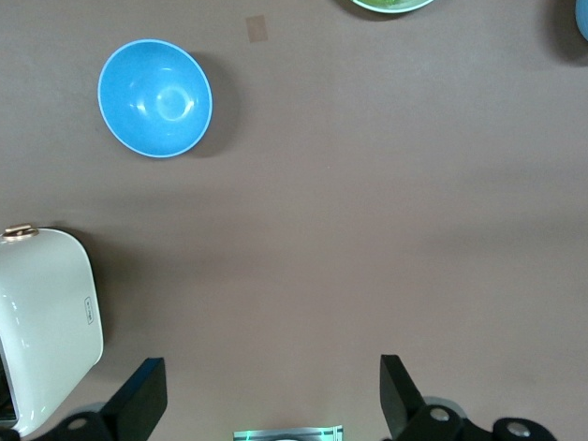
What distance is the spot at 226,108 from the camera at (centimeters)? I'd say 49.4 cm.
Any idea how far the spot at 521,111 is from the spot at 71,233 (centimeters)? Estimated: 66.9 cm.
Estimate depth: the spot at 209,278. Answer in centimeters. Looks like 55.8 cm.
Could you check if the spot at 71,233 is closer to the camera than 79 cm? Yes.
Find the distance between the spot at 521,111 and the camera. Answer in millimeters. It's roughly 499 mm from the lens.
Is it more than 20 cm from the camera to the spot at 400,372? No.
